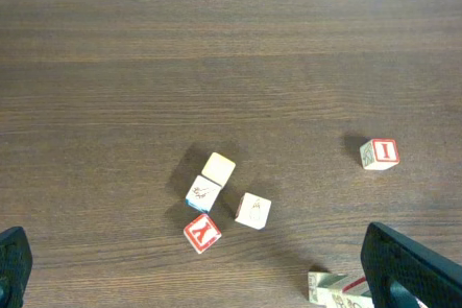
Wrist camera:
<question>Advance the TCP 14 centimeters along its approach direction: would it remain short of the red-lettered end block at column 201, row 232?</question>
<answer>yes</answer>
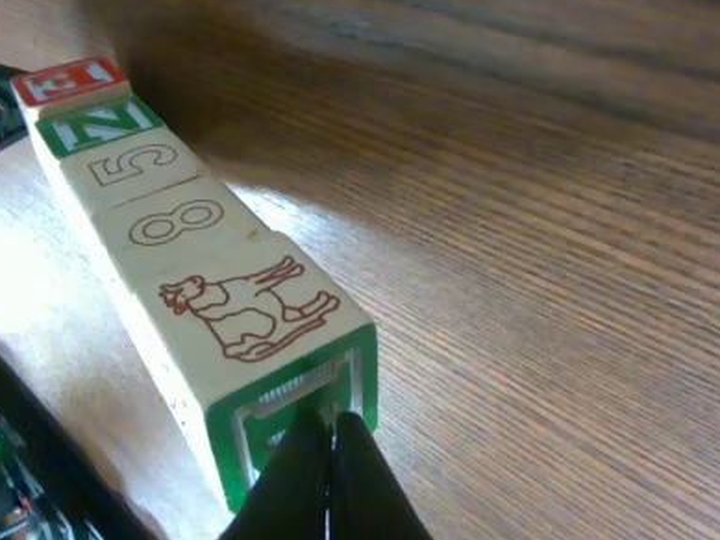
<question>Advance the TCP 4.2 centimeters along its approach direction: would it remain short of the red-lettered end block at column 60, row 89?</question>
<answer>yes</answer>
